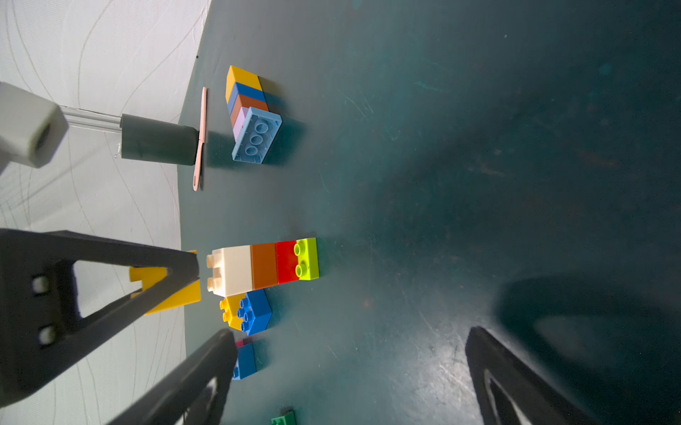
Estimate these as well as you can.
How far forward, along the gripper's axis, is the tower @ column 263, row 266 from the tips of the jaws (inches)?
Around 3.3 in forward.
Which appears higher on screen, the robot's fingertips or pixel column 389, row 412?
In the picture, the robot's fingertips appear higher than pixel column 389, row 412.
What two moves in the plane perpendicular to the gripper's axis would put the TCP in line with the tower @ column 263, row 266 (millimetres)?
Shift 64 mm left and 32 mm down.
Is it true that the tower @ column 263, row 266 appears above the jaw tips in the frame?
Yes.
